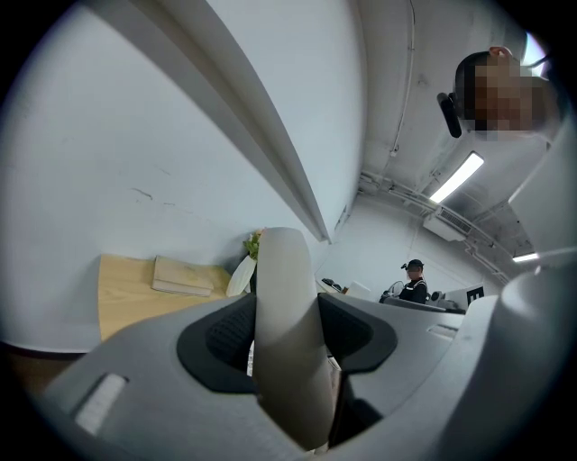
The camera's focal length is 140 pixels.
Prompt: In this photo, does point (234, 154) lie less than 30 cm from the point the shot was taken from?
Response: no

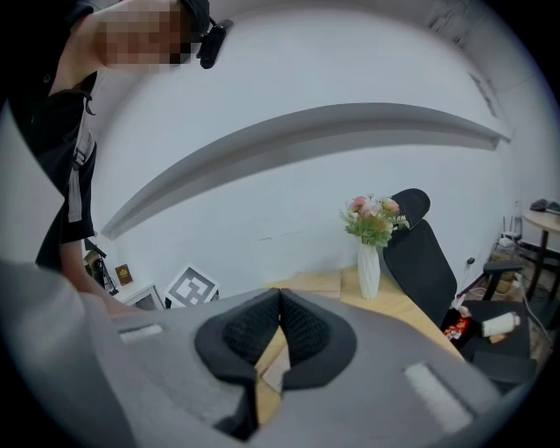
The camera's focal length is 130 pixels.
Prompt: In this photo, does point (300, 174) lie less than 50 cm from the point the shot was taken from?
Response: no

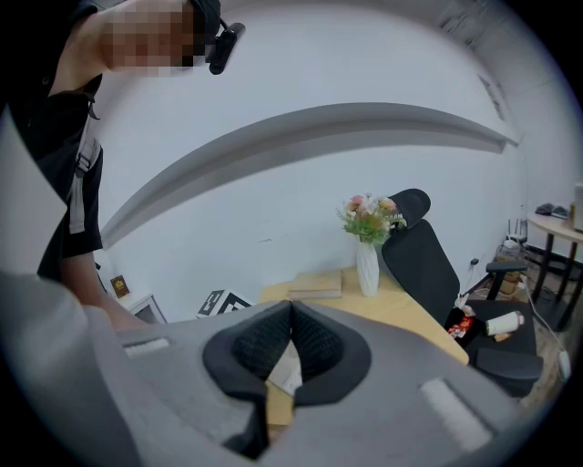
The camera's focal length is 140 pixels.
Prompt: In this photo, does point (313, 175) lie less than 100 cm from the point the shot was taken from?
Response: yes

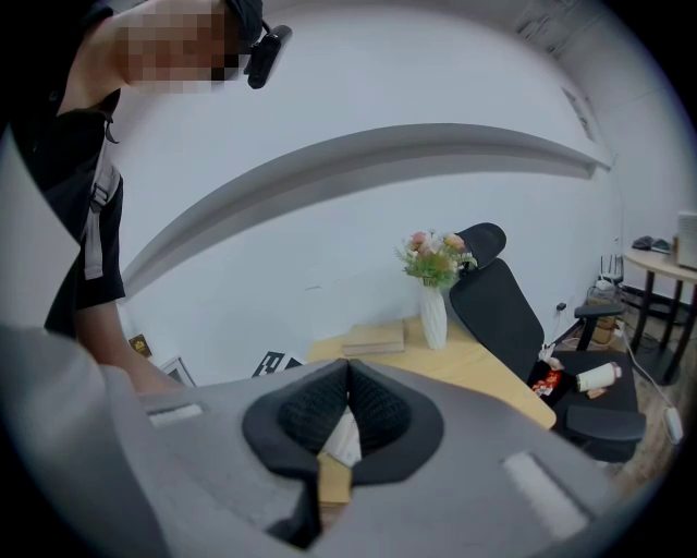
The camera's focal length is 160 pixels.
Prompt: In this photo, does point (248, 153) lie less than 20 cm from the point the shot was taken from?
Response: no

